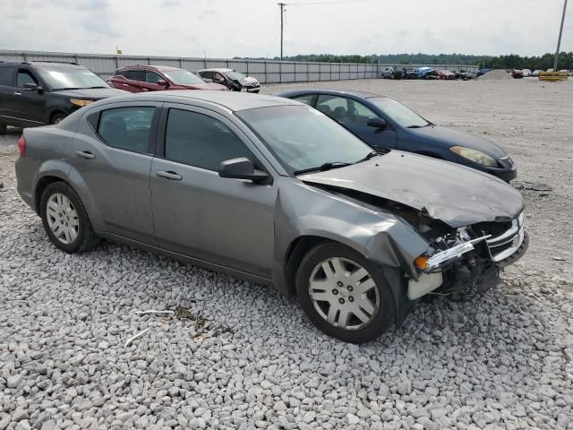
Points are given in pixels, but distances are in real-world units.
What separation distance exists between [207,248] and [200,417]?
56.8 inches

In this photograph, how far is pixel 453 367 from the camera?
3.14 meters

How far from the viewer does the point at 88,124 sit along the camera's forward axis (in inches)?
180

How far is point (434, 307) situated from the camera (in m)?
3.81

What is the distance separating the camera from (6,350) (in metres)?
3.27

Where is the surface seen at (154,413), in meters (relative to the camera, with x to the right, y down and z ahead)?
(-0.74, 1.12, 2.74)

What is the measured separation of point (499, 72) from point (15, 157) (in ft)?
194

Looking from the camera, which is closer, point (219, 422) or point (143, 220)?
point (219, 422)

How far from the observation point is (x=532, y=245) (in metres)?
5.27

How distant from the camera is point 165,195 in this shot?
13.0 ft

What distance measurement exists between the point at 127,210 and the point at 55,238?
114 cm

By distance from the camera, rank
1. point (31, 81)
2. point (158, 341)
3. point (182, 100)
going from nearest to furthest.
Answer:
1. point (158, 341)
2. point (182, 100)
3. point (31, 81)

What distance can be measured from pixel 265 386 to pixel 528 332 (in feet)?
6.52

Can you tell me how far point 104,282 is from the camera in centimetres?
425

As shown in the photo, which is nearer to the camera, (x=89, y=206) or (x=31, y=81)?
(x=89, y=206)

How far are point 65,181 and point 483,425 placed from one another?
4.03m

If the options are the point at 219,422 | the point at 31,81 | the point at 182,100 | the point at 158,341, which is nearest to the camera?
the point at 219,422

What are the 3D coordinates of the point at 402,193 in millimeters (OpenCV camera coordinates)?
(801, -152, 3361)

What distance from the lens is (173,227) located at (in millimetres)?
4000

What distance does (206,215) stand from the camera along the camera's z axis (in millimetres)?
3771

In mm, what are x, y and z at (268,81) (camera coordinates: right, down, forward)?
(-1506, -10980, 39906)

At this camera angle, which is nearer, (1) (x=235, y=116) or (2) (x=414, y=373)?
(2) (x=414, y=373)

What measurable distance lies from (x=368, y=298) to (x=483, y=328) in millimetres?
1004
